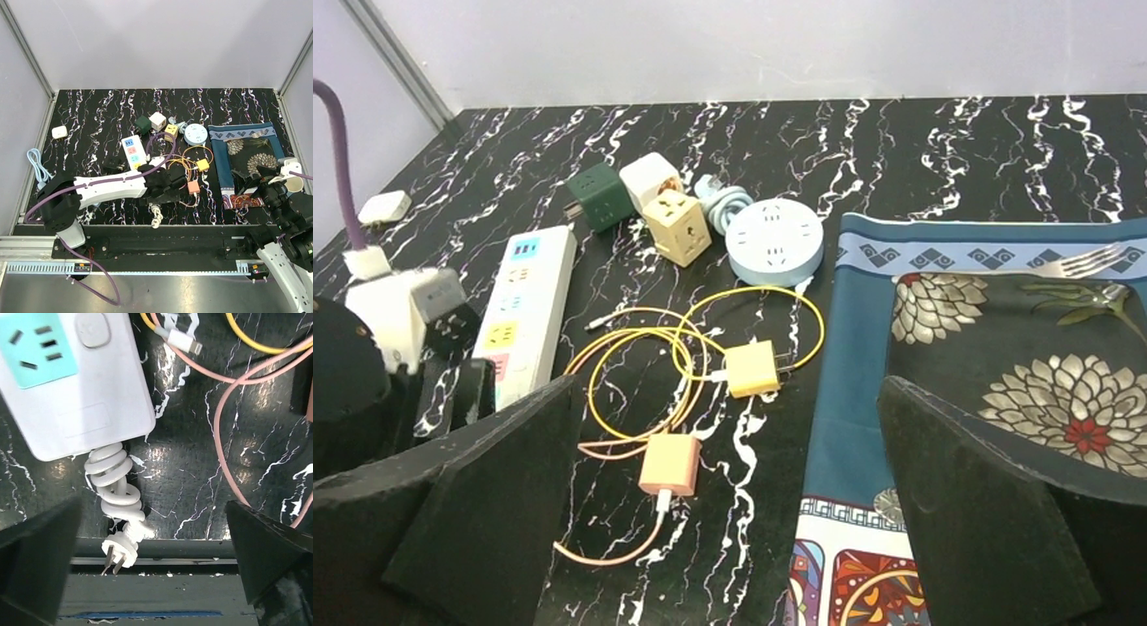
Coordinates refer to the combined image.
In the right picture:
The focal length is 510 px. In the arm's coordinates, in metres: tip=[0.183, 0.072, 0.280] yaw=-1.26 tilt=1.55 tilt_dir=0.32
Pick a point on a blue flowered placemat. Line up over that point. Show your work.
Blue flowered placemat: at (939, 287)
Where the gripper would land: (811, 581)
Offset right in the image ≈ 0.138 m
Offset up in the image ≈ 0.233 m
Image right, in the arm's axes = (cos(yaw), sin(yaw)) = (cos(-1.26), sin(-1.26)) = (0.306, -0.952)
Image up, in the arm's axes = (-sin(yaw), cos(yaw)) = (0.952, 0.306)
Move = offset right × image right + offset up × image up = 0.138 × (0.306, -0.952) + 0.233 × (0.952, 0.306) = (0.264, -0.060) m
Goal = tip + move = (0.183, 0.072) + (0.264, -0.060) = (0.447, 0.012) m
Length of the move = √(0.264² + (-0.060)²) = 0.271 m
Lined up before moving (within 0.02 m)? 0.271 ≥ 0.02, so no
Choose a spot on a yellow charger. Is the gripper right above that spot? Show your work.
Yellow charger: at (752, 369)
Where the gripper would land: (811, 581)
Offset right in the image ≈ -0.033 m
Offset up in the image ≈ 0.163 m
Image right, in the arm's axes = (cos(yaw), sin(yaw)) = (cos(-1.26), sin(-1.26)) = (0.306, -0.952)
Image up, in the arm's axes = (-sin(yaw), cos(yaw)) = (0.952, 0.306)
Move = offset right × image right + offset up × image up = -0.033 × (0.306, -0.952) + 0.163 × (0.952, 0.306) = (0.145, 0.081) m
Goal = tip + move = (0.183, 0.072) + (0.145, 0.081) = (0.328, 0.153) m
Length of the move = √(0.145² + 0.081²) = 0.166 m
Lined up (within 0.02 m)? 0.166 ≥ 0.02, so no
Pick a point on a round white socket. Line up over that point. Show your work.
Round white socket: at (772, 239)
Where the gripper would land: (811, 581)
Offset right in the image ≈ -0.008 m
Offset up in the image ≈ 0.315 m
Image right, in the arm's axes = (cos(yaw), sin(yaw)) = (cos(-1.26), sin(-1.26)) = (0.306, -0.952)
Image up, in the arm's axes = (-sin(yaw), cos(yaw)) = (0.952, 0.306)
Move = offset right × image right + offset up × image up = -0.008 × (0.306, -0.952) + 0.315 × (0.952, 0.306) = (0.297, 0.104) m
Goal = tip + move = (0.183, 0.072) + (0.297, 0.104) = (0.480, 0.176) m
Length of the move = √(0.297² + 0.104²) = 0.315 m
Lined up before moving (within 0.02 m)? 0.315 ≥ 0.02, so no
